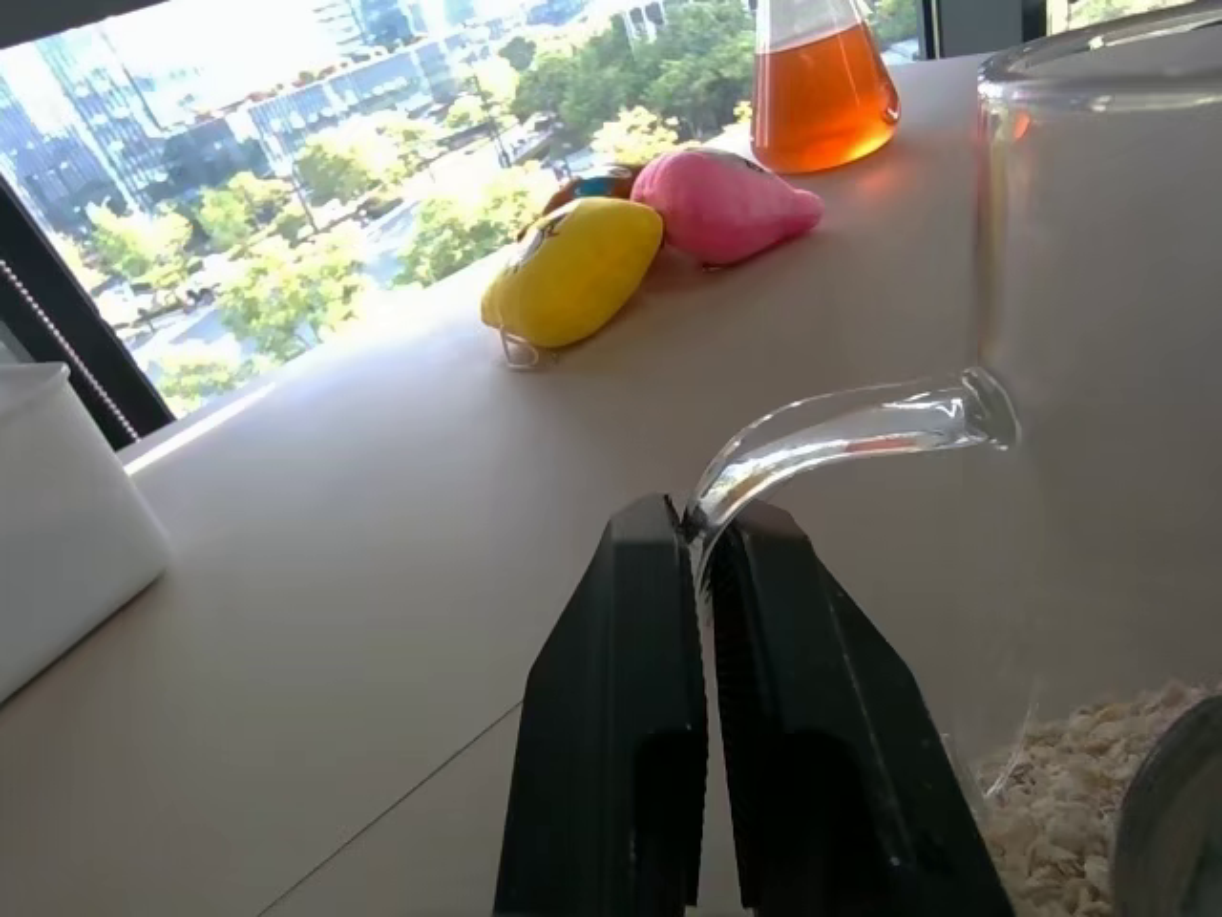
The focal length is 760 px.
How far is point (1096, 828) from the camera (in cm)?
12.2
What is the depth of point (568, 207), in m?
0.364
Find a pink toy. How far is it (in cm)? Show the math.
Location: (724, 203)
Endpoints: (645, 168), (783, 242)
Size in pixels = √((783 − 645)² + (242 − 168)²) = 157 px
Actual size ≈ 8.3 cm
Depth = focal length × actual size / size in pixels = 760 × 8.3 / 157 = 40.2 cm
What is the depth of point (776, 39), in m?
0.467
